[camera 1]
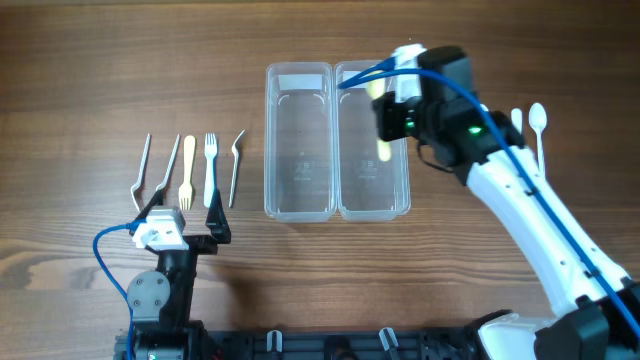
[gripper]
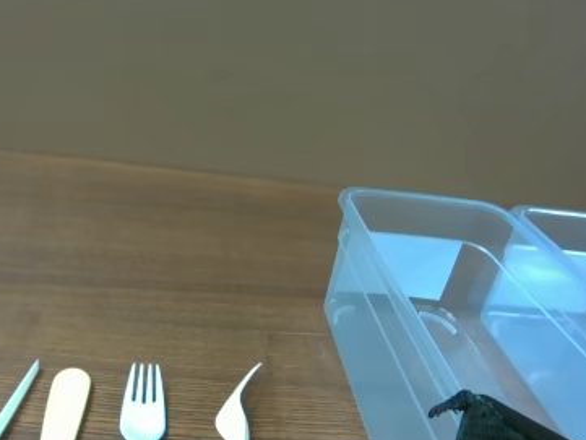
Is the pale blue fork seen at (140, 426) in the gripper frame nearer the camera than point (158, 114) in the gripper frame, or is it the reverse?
pale blue fork seen at (140, 426) in the gripper frame
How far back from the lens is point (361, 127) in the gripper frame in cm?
63.0
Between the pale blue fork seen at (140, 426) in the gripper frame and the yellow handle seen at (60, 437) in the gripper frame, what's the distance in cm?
4.4
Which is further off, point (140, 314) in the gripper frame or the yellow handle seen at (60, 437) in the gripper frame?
point (140, 314) in the gripper frame
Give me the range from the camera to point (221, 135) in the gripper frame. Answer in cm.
60.5
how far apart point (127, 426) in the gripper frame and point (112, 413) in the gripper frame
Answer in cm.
1.5
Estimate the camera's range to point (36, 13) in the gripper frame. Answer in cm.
50.6
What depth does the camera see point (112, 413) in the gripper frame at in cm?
29.1
